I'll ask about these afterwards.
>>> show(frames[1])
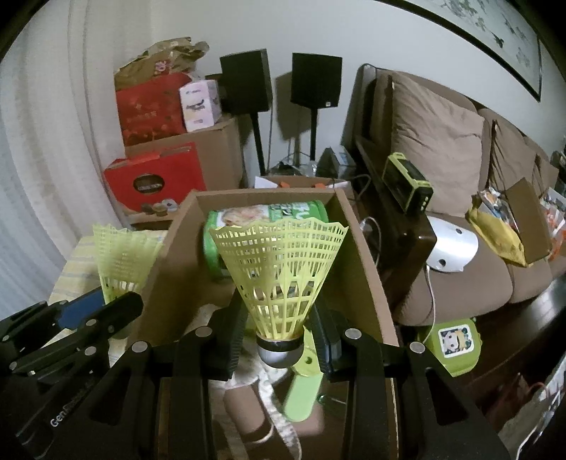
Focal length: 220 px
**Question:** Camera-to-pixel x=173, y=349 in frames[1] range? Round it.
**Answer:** ~7 cm.

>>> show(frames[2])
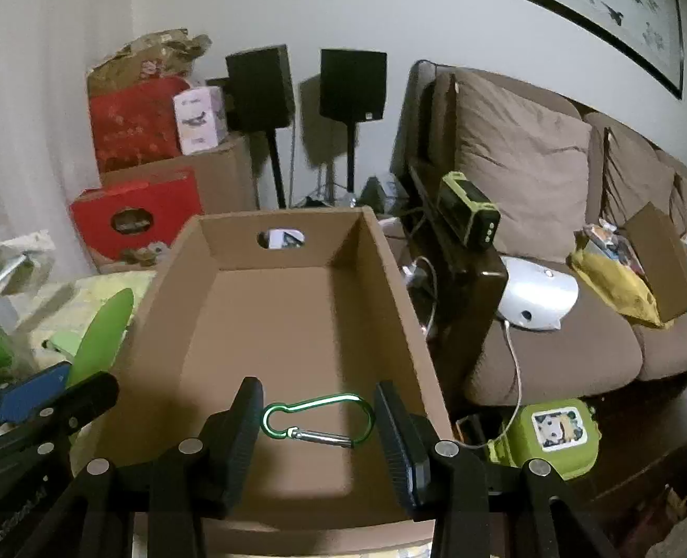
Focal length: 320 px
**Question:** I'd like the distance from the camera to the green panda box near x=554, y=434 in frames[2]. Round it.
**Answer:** ~55 cm.

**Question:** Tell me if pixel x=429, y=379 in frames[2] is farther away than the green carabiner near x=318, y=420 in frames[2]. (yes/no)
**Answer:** No.

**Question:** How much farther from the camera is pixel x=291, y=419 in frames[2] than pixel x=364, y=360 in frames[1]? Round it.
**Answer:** 21 cm.

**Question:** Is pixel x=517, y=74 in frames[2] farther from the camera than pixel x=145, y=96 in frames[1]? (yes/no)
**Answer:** Yes.

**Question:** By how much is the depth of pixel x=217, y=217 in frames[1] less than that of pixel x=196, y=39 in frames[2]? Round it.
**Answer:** 38 cm.

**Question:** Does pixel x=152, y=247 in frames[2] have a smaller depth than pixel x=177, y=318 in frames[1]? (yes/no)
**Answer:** No.

